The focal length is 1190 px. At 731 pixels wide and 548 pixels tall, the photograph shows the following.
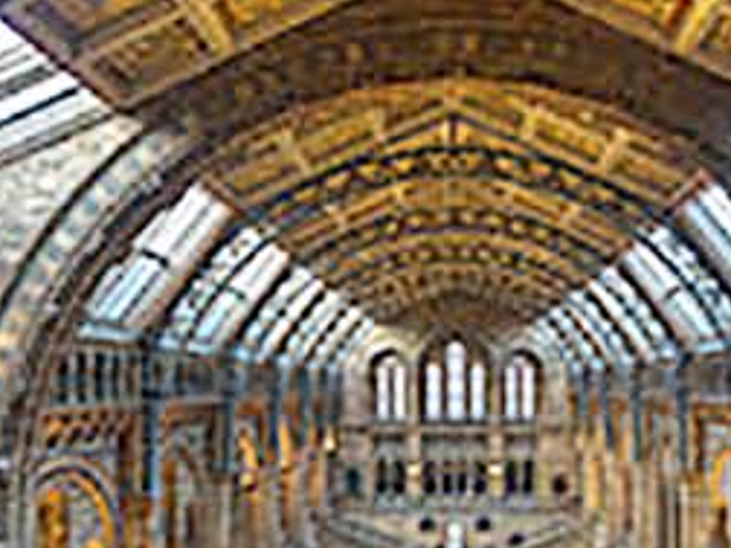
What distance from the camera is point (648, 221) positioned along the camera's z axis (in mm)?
19773

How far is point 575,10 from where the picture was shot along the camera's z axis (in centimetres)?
1363

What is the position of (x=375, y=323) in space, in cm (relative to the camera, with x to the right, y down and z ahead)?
(41, 192, 4604)

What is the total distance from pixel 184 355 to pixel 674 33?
1306cm

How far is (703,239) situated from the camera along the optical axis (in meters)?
18.8

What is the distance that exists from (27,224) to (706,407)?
605 inches

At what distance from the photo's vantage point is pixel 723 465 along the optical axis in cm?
2522

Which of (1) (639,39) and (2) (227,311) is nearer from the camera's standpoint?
(1) (639,39)

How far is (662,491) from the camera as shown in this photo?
31040 mm

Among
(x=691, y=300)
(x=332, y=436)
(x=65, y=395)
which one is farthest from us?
(x=332, y=436)

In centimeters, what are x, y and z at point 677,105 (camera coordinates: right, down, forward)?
(376, -202, 1439)

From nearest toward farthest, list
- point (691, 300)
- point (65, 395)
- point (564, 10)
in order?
point (564, 10), point (65, 395), point (691, 300)

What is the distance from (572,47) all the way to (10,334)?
774cm

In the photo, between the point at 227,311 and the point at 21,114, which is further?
the point at 227,311

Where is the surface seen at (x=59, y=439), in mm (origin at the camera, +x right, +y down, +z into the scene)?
(-4669, 2551, 18525)

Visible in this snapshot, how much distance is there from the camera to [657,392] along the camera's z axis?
3001cm

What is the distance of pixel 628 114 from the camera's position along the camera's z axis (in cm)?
1469

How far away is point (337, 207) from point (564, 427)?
1015 inches

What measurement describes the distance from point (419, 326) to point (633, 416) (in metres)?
15.4

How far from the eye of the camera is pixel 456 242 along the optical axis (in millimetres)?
29115

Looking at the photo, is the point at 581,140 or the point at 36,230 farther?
the point at 581,140

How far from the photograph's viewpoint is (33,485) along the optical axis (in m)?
16.7

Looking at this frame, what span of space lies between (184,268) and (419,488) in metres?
27.4
